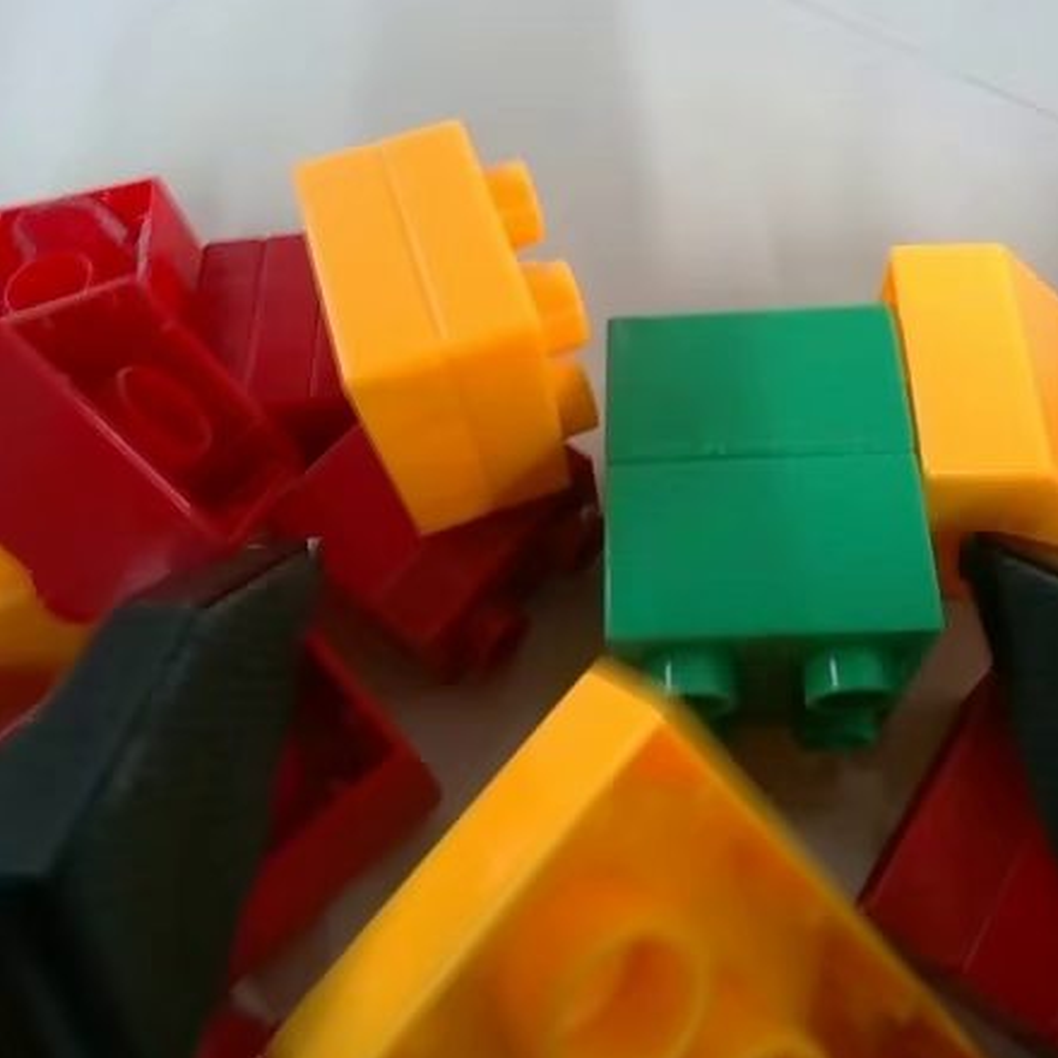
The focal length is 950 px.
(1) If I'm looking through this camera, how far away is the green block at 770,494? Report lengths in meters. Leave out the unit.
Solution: 0.095
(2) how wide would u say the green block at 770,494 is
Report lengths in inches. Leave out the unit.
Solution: 1.2
